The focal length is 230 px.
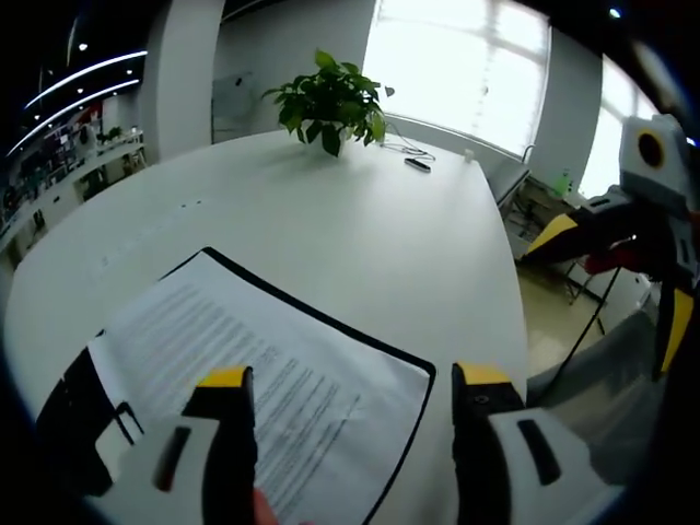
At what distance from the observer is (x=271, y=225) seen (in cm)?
33.8

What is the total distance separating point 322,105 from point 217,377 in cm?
70.7

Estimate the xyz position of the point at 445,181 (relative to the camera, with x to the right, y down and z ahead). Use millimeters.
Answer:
(317, -279, 707)

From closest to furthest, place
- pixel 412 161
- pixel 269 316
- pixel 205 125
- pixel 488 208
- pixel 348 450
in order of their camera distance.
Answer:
pixel 348 450
pixel 269 316
pixel 488 208
pixel 412 161
pixel 205 125

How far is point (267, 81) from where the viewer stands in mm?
1966

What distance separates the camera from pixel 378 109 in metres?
0.621

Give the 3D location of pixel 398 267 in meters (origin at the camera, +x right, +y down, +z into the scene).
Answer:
(0.061, 0.006, 0.303)

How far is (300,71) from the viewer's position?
1.829 meters

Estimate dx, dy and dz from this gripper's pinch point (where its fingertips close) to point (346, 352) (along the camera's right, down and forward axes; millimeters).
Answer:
(-9, 16, 67)

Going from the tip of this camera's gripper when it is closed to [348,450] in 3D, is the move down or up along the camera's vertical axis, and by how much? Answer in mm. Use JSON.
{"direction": "down", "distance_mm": 70}

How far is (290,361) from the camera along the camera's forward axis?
17.1 cm

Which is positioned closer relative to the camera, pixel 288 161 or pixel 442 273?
pixel 442 273

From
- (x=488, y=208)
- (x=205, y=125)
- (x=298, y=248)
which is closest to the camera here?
(x=298, y=248)

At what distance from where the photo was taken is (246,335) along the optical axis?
7.19 inches

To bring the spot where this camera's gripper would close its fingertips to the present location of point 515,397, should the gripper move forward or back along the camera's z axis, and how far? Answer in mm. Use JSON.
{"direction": "back", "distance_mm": 55}

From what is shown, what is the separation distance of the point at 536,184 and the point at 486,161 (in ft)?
1.789

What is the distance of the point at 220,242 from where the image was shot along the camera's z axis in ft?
0.949

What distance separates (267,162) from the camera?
60.3cm

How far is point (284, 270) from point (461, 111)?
229.0cm

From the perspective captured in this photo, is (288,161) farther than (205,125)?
No

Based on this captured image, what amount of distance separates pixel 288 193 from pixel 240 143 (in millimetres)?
652

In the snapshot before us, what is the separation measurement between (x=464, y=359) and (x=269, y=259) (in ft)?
0.832

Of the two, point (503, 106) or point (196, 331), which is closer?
point (196, 331)

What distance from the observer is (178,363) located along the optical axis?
14.2cm

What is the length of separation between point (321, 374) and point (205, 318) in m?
0.124

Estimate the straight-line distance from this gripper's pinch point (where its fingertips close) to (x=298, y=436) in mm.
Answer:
75

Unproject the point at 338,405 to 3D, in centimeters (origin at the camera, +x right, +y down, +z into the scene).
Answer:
(-1.1, 10.5, 14.6)
